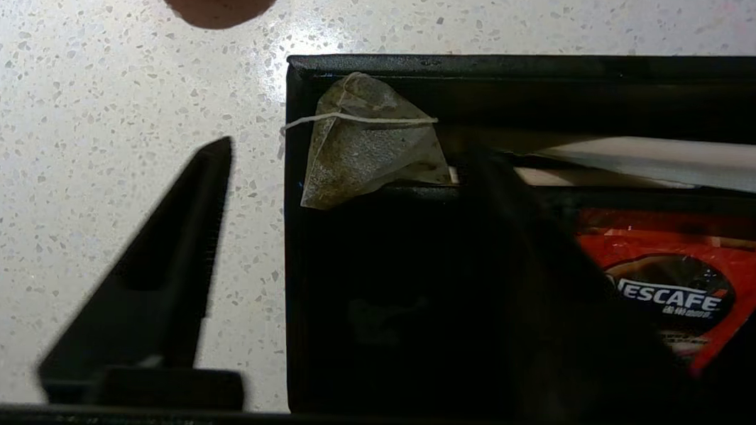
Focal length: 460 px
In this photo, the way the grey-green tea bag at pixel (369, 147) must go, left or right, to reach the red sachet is right.
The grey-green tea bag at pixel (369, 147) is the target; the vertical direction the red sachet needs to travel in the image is up.
